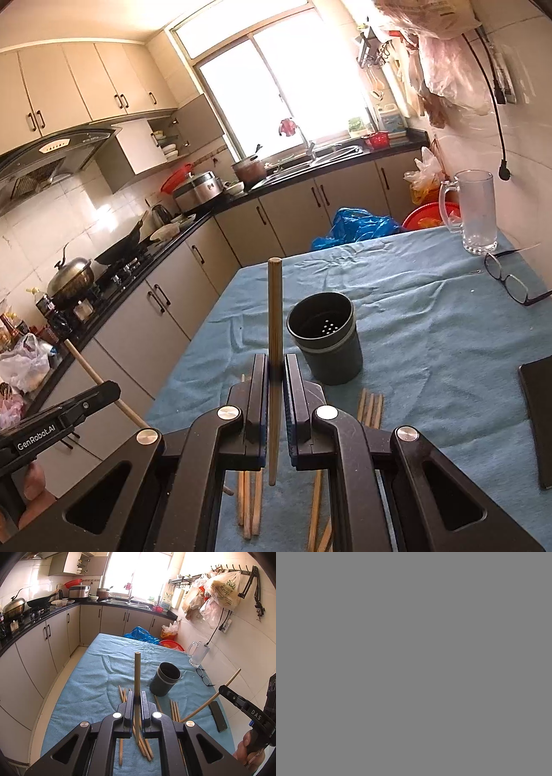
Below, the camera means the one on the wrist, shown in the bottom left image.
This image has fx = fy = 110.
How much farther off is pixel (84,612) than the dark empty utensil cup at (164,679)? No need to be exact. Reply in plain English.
Along the viewing axis, pixel (84,612) lies beyond the dark empty utensil cup at (164,679) by 971mm.
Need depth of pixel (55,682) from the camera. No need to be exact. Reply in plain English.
Pixel (55,682) appears at a camera distance of 1012mm.
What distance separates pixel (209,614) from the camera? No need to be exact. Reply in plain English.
The camera sees pixel (209,614) at a depth of 609mm.
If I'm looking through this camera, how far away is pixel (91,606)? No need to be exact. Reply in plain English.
Relative to the camera, pixel (91,606) sits at a depth of 1235mm.
